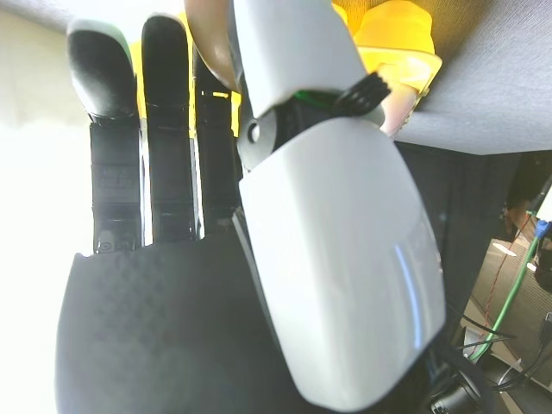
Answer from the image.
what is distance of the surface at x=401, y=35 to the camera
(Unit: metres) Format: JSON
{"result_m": 0.121}
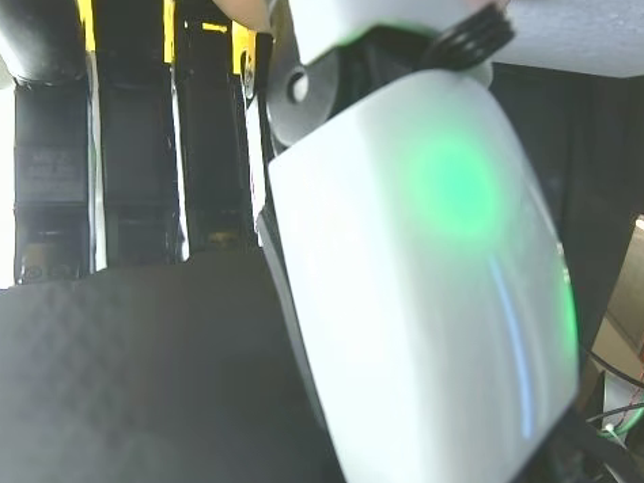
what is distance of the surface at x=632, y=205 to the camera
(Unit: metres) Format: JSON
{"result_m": 0.810}
